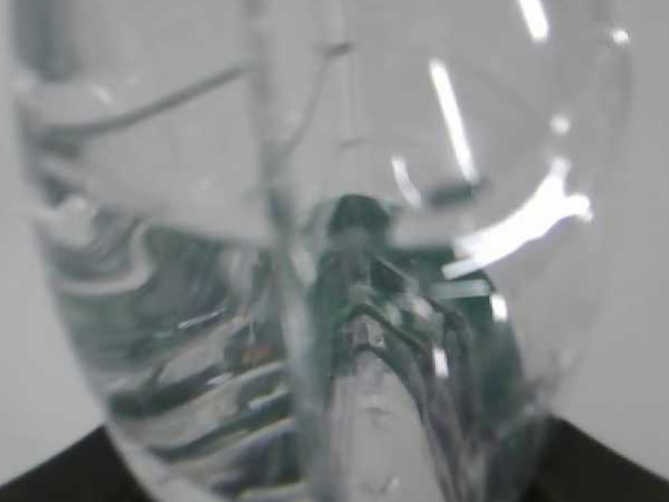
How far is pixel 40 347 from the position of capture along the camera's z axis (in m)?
0.396

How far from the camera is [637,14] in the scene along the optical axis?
12.16 inches

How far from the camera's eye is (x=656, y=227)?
303 mm

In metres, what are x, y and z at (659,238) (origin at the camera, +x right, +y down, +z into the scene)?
(0.179, -0.007, 0.303)

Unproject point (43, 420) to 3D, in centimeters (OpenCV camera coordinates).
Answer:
(-20.8, 12.1, 39.7)

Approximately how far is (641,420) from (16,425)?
0.383m

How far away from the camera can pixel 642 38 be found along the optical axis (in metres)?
0.307

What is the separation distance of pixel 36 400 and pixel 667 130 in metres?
0.439

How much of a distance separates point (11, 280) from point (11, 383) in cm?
6.8

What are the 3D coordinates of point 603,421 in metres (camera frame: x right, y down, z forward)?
(0.146, 0.092, 0.301)

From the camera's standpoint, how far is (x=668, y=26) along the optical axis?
0.306 m

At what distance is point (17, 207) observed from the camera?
37.1 cm

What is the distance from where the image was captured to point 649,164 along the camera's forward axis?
306 mm

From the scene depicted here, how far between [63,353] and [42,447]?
0.220ft

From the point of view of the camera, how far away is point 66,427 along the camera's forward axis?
426 millimetres

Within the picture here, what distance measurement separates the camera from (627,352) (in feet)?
1.002
